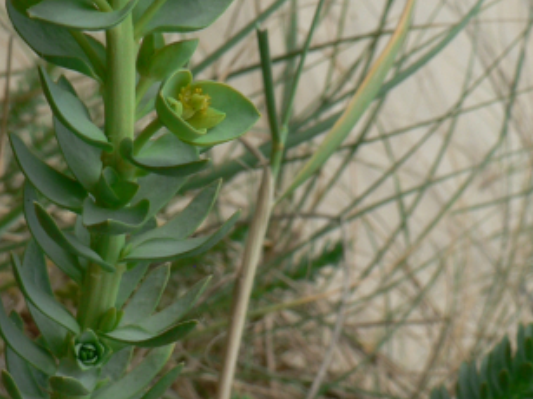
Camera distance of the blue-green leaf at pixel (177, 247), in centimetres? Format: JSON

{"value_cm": 29.1}

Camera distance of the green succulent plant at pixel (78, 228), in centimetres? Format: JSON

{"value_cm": 29.9}

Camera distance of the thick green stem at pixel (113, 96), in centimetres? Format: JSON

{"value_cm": 27.5}

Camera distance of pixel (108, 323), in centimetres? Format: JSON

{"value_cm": 29.2}

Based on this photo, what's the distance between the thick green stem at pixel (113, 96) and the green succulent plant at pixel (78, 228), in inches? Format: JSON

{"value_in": 1.4}

